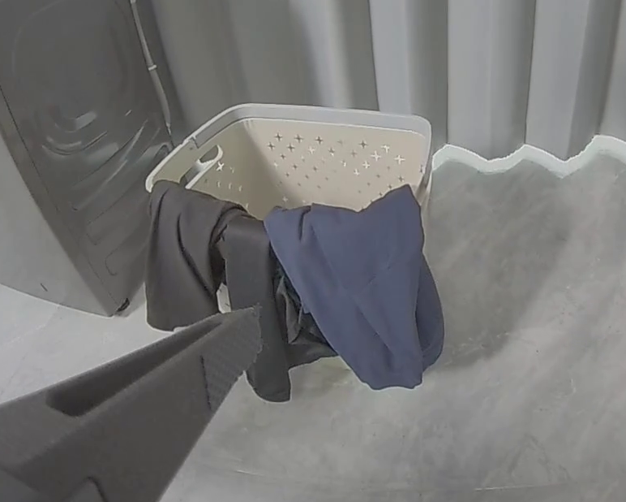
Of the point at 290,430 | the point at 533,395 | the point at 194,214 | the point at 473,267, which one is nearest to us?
the point at 194,214

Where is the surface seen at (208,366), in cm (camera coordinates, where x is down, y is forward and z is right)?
(2.7, 10.3, -2.4)

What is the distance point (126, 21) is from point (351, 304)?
0.735m

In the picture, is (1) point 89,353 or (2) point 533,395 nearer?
(2) point 533,395

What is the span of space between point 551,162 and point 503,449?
2.457 feet

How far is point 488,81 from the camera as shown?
34.14 inches

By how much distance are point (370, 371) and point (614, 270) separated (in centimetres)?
53.4

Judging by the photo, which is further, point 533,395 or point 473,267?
point 473,267

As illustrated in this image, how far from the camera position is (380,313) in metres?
0.488

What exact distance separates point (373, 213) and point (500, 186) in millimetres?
661

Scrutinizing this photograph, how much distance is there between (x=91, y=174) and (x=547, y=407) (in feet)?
2.883

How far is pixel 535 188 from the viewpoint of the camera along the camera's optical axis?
940 mm

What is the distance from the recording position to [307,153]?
744 millimetres

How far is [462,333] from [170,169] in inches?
21.42

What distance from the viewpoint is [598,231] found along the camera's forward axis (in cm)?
79.4

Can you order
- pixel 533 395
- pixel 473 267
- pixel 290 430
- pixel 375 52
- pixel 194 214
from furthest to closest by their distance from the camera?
pixel 375 52 → pixel 473 267 → pixel 290 430 → pixel 533 395 → pixel 194 214

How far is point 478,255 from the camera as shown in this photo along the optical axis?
84.7cm

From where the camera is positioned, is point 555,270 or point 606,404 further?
point 555,270

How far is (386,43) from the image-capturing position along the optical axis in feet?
2.942

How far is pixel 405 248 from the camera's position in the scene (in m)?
0.445

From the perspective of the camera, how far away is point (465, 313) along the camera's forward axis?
759mm

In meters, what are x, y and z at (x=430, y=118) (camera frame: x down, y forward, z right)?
(-0.329, 1.006, 0.292)

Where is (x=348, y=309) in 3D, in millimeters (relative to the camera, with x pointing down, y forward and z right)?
(68, 508, 39)
